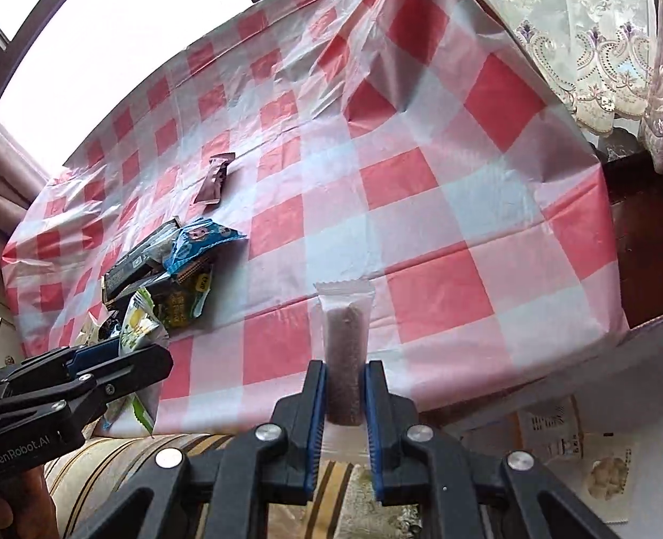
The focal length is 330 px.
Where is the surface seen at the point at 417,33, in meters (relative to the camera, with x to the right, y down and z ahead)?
(0.073, -0.211, 0.231)

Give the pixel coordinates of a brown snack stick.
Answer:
[345, 349]

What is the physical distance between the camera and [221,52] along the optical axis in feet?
1.532

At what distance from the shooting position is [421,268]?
202mm

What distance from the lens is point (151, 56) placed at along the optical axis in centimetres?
55.8

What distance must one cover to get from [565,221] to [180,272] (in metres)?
0.284

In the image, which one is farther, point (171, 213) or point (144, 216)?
point (144, 216)

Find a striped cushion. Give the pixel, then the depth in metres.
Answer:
(331,515), 0.119 metres

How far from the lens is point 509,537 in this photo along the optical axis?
43 mm

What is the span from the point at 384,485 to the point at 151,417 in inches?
5.71

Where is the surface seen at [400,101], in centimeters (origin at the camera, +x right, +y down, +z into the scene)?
(6.4, -16.1, 28.2)

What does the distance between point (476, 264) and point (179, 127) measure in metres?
0.538

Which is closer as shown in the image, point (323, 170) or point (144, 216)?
point (323, 170)

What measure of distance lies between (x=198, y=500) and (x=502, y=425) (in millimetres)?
257

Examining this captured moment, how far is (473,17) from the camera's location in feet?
0.584

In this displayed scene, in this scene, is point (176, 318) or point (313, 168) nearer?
point (176, 318)

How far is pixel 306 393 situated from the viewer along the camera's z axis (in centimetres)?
9.7

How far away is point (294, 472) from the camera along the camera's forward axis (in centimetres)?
6.8

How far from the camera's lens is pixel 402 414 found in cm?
8.6
